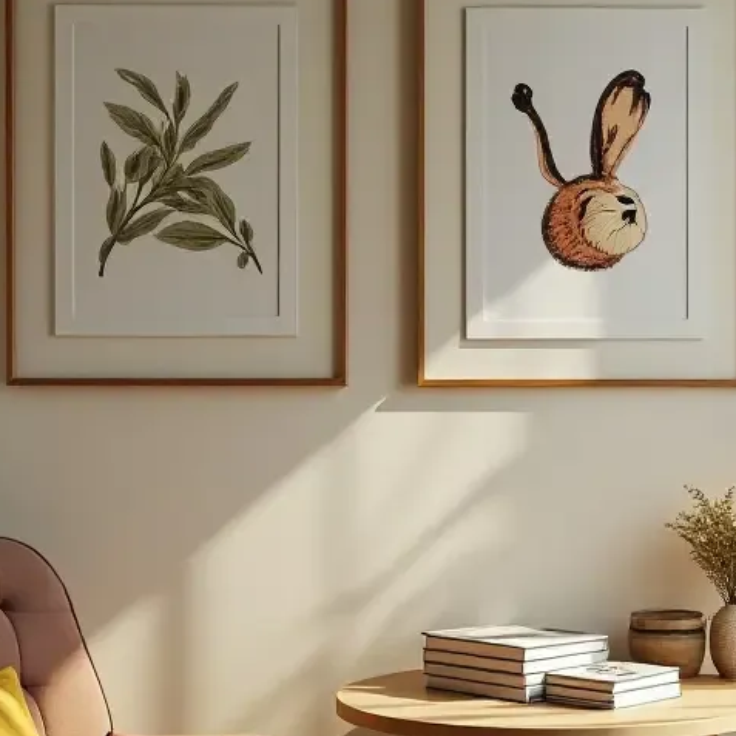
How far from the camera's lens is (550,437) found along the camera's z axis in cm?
359

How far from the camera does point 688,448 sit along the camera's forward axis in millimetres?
3572

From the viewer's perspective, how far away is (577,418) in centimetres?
359

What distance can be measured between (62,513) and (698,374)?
1440 mm

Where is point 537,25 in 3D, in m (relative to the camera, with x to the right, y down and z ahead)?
(0.37, -0.75, 3.61)

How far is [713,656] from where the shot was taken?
3.35 metres

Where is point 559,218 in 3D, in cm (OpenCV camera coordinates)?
(42, -33, 359)

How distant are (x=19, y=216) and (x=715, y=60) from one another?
1.57 meters

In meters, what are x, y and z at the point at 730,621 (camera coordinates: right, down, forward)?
(0.76, 0.53, 3.34)

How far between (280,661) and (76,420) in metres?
0.70

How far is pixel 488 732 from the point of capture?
2.79m

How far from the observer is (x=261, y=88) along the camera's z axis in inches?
144

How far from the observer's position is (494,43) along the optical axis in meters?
3.62

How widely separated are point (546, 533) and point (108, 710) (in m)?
1.02

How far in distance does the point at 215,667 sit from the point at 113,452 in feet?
1.72

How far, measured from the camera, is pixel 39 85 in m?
3.68

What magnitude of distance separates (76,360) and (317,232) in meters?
0.60

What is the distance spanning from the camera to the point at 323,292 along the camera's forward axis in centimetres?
363
